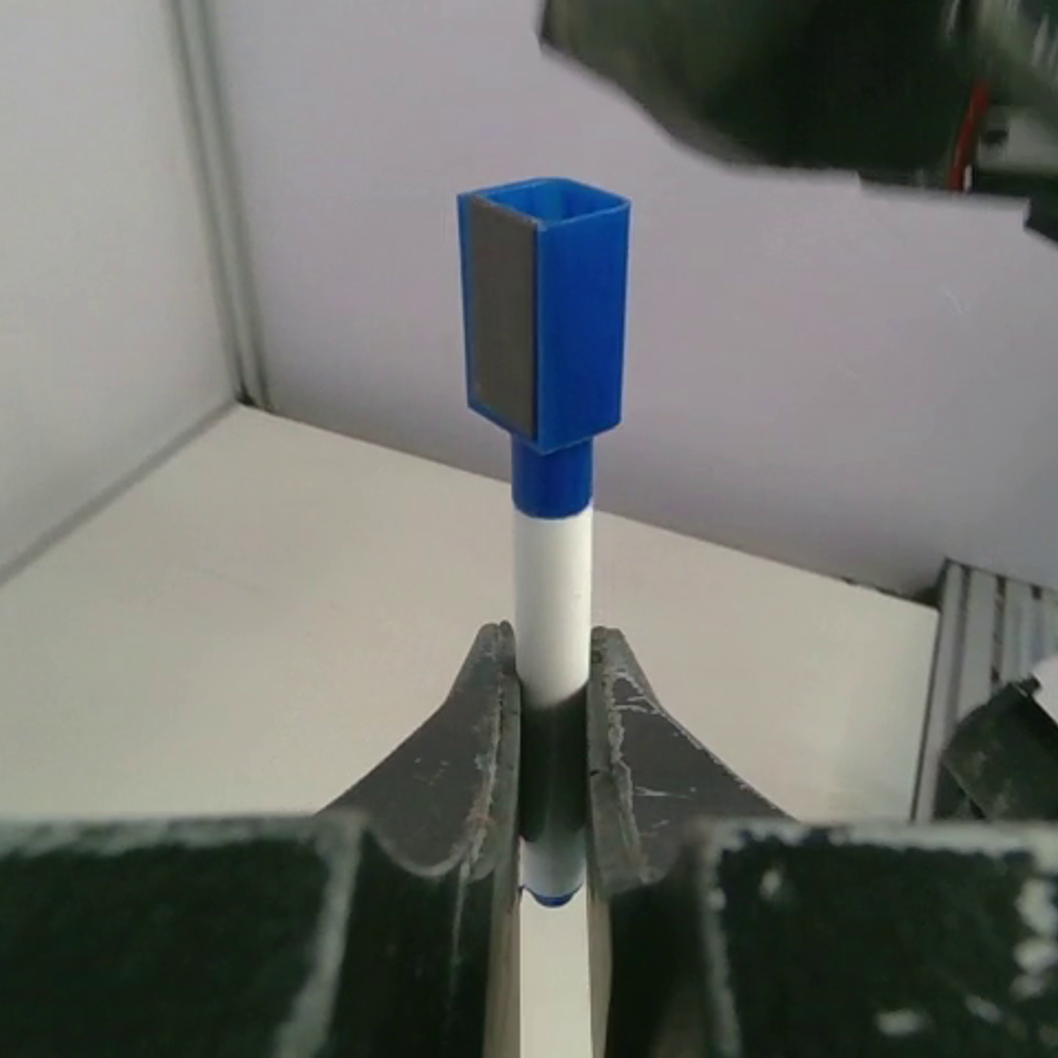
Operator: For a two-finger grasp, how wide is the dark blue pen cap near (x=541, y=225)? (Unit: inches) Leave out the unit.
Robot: 0.6
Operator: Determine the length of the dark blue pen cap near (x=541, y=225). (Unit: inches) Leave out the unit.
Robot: 1.0
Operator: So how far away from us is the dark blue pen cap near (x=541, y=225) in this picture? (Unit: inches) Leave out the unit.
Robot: 3.2
